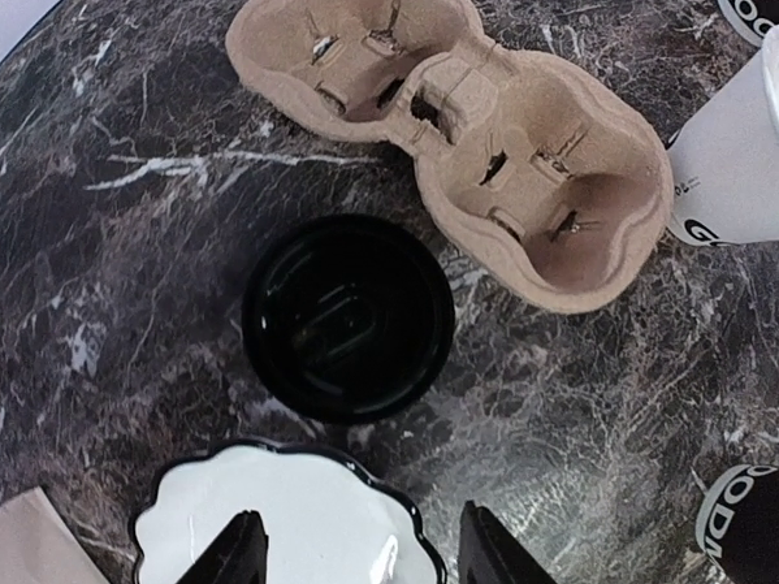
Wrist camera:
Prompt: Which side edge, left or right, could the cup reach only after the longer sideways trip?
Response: left

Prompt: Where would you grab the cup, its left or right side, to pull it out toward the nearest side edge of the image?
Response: right

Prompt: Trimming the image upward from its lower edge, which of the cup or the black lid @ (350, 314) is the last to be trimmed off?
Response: the cup

